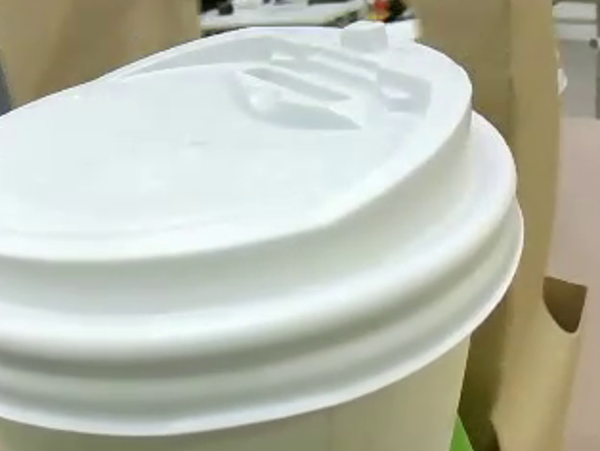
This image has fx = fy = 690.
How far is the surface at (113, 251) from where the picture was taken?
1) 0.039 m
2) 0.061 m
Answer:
2
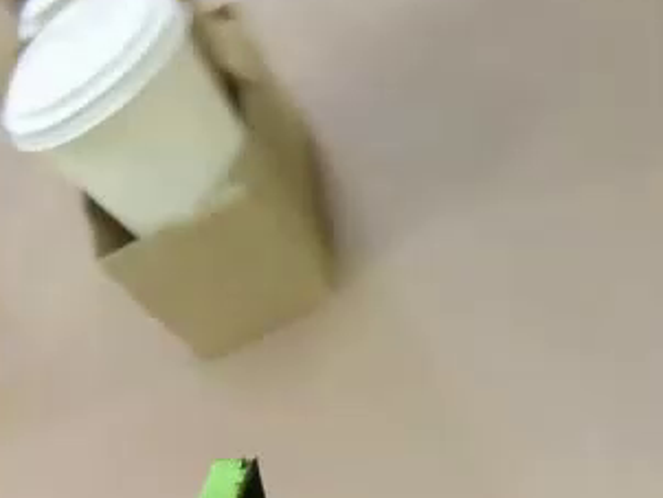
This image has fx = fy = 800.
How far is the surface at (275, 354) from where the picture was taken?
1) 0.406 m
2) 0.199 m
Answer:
1
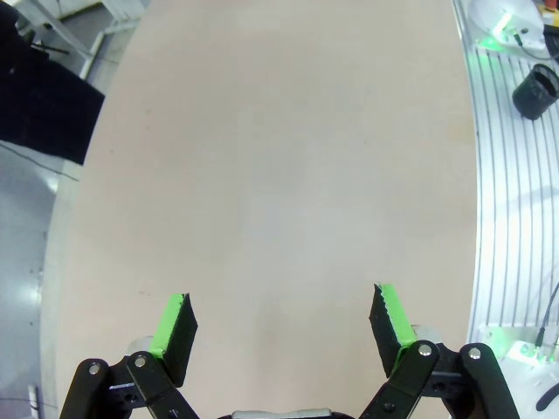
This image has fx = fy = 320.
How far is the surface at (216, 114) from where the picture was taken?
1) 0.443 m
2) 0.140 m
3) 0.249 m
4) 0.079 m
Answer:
1
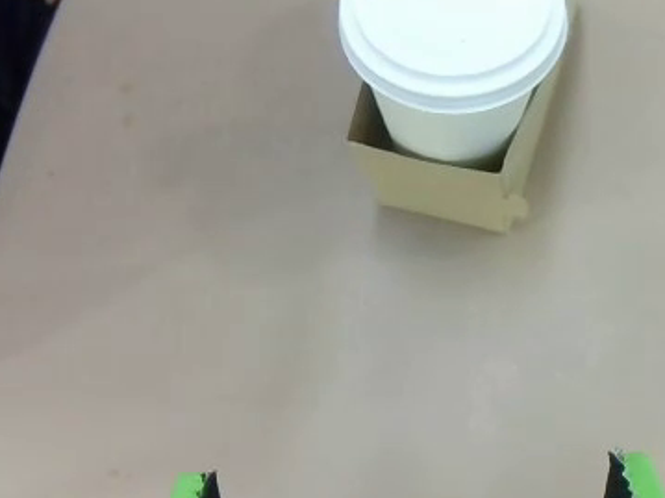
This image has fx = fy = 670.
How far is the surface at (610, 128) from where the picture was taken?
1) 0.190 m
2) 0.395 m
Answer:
2
